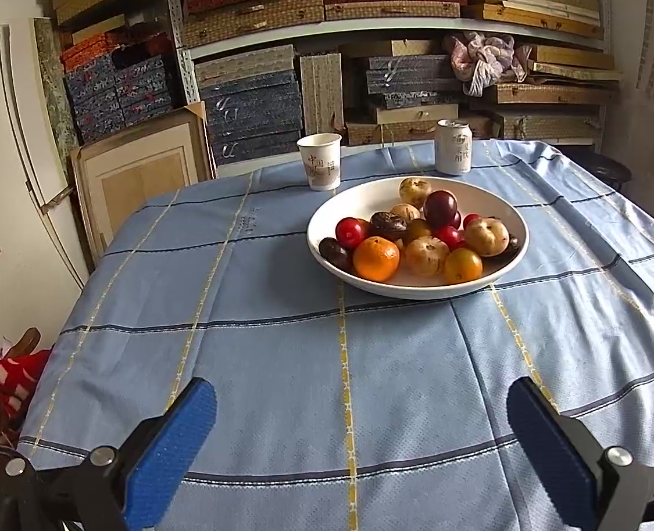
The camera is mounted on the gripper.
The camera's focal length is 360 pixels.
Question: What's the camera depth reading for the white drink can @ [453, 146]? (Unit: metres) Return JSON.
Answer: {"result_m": 0.548}

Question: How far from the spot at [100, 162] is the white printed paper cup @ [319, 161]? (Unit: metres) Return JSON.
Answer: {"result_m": 1.201}

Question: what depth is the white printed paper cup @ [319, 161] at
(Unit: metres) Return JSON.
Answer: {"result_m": 0.557}

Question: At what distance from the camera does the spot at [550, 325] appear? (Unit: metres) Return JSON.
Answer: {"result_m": 0.288}

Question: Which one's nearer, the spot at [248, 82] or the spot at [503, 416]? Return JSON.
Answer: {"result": "spot at [503, 416]"}

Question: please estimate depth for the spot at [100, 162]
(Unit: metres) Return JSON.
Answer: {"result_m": 1.243}

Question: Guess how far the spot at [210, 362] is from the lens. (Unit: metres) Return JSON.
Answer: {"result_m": 0.317}

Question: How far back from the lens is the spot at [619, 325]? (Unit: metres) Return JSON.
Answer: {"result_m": 0.267}

